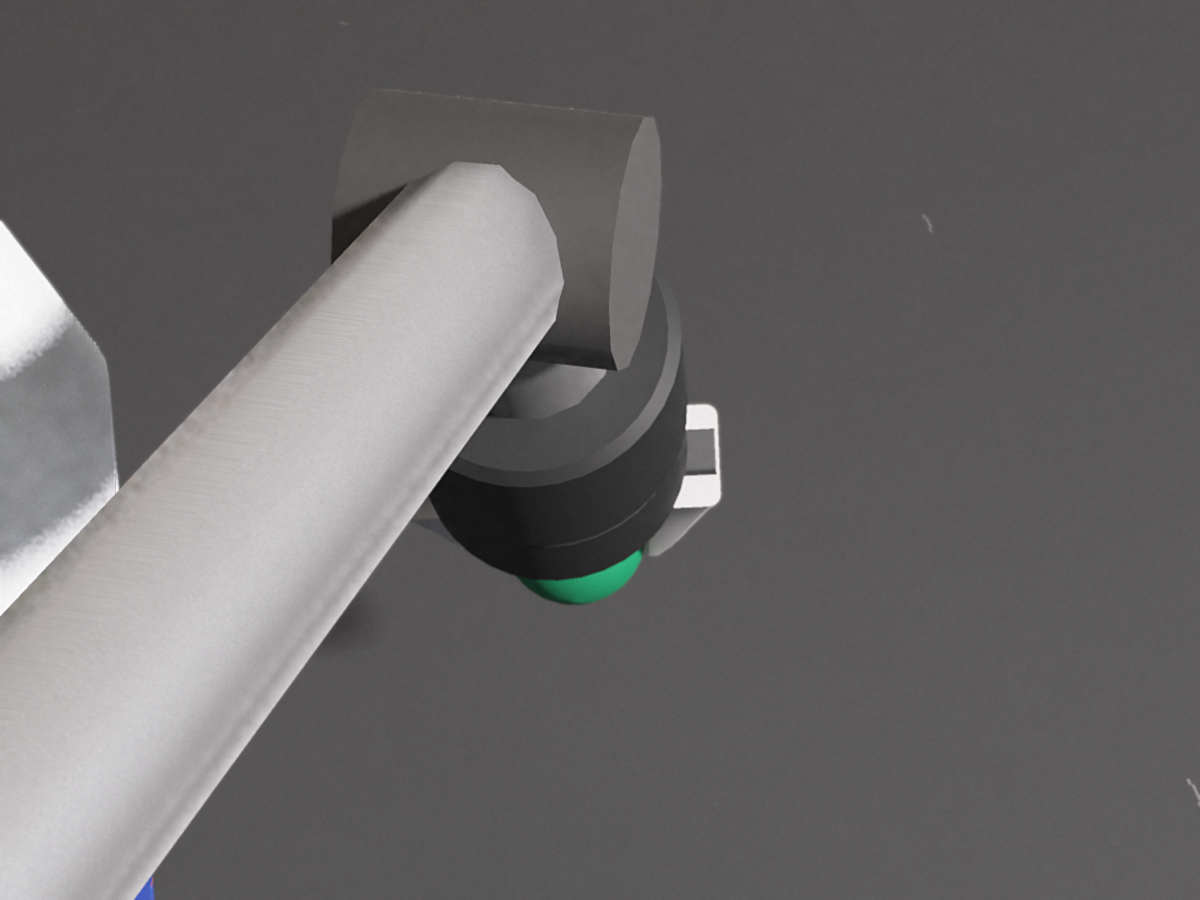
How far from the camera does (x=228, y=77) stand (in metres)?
1.373

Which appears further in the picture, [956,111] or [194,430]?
[956,111]

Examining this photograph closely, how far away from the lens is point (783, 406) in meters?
1.137

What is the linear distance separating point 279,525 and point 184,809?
0.061 m

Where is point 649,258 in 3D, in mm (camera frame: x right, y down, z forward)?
(11, -43, 682)

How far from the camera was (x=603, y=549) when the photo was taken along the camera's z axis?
31.30 inches

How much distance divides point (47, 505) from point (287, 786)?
0.285 metres

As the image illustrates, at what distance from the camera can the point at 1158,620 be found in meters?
1.022

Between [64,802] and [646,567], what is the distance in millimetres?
630

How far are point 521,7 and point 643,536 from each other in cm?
67.8

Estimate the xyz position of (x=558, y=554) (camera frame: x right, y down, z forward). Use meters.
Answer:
(-0.011, 0.027, 0.789)

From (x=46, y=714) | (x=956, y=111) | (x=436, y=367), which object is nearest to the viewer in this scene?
(x=46, y=714)

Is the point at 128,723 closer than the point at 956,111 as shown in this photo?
Yes

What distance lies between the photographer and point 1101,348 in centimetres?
117.6

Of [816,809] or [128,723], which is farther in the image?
[816,809]

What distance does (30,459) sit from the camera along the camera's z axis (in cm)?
66.4

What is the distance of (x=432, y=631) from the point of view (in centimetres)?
101.2

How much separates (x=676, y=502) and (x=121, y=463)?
332 millimetres

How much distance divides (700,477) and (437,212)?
229mm

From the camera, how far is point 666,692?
3.231 ft

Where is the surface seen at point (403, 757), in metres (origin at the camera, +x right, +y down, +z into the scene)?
(-0.061, 0.096, 0.955)

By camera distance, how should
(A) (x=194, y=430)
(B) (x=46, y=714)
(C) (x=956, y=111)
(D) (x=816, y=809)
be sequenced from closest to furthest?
(B) (x=46, y=714), (A) (x=194, y=430), (D) (x=816, y=809), (C) (x=956, y=111)

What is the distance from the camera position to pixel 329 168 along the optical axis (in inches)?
51.10
